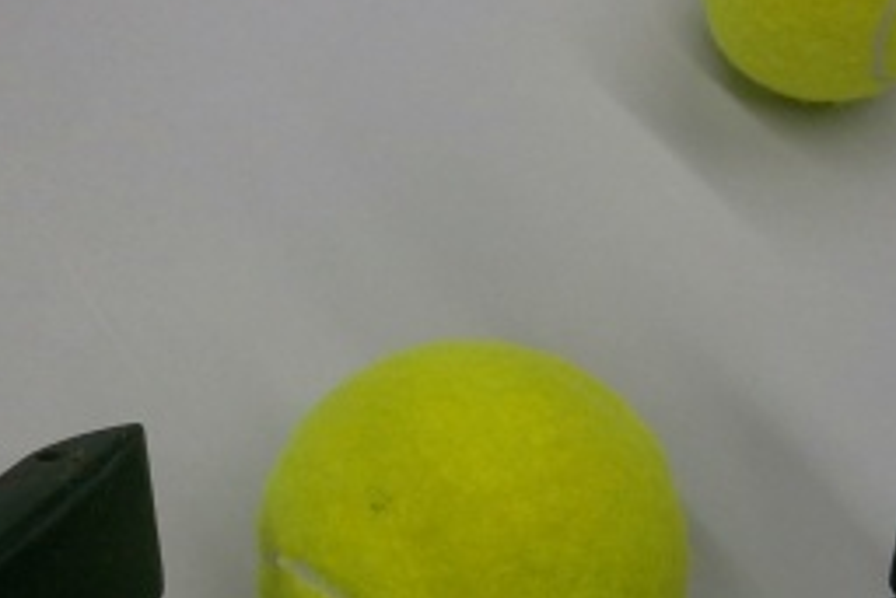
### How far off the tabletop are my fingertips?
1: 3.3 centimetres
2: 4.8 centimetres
2

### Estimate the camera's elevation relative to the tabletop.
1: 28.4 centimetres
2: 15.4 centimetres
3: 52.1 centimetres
2

